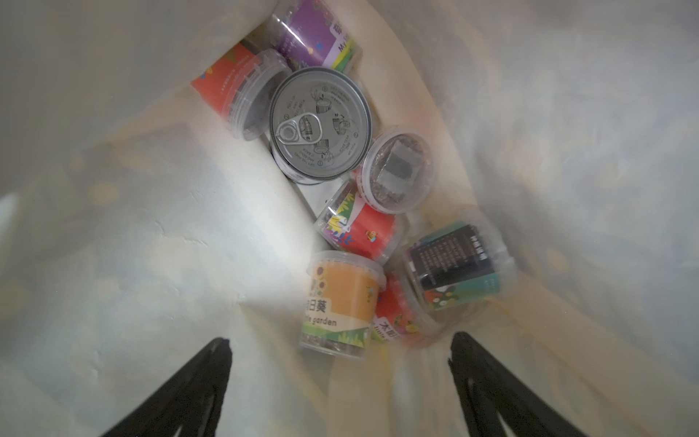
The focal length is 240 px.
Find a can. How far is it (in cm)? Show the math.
Position in the image: (321, 124)
Edges: (269, 130), (370, 118)
Apparent size = √((370 − 269)² + (130 − 118)²) = 102 px
True size ≈ 7.6 cm
Distance from the camera = focal length × true size / apparent size = 240 × 7.6 / 102 = 17.9 cm
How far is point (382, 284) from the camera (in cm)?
21.3
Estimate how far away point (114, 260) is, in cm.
15.3
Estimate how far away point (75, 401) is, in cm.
12.2
